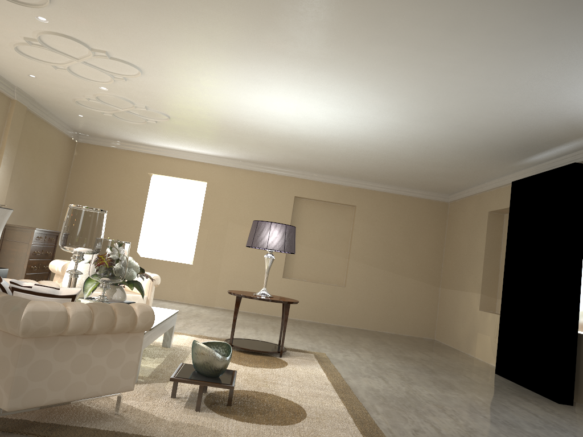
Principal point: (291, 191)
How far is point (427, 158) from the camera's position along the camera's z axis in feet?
20.4

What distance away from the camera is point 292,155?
7.19 metres

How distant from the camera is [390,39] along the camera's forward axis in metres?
3.29

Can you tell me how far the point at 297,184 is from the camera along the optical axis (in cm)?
827

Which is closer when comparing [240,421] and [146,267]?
[240,421]

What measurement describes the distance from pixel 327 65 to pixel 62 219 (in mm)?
5808

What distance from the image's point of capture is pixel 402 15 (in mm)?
2971

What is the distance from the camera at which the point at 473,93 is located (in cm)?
397

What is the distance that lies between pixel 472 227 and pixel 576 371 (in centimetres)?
298

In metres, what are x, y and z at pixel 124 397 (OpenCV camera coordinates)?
(-0.88, 1.09, 2.66)

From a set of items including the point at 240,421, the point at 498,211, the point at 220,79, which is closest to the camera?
the point at 240,421

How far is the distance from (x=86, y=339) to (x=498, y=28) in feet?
8.95

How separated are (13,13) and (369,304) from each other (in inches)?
247

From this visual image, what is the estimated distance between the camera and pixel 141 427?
2269 millimetres

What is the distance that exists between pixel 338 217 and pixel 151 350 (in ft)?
16.1

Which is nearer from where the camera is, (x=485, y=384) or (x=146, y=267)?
(x=485, y=384)

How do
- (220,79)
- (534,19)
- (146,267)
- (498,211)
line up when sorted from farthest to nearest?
1. (146,267)
2. (498,211)
3. (220,79)
4. (534,19)

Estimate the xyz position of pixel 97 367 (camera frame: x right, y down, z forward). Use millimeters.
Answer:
(-815, 739, 2118)

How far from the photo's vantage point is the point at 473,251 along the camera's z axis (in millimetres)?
7150

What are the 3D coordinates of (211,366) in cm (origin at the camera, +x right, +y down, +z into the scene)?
(-43, 93, 269)

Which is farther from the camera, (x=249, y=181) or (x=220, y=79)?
(x=249, y=181)

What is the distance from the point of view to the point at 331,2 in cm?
295

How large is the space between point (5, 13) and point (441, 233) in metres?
6.79
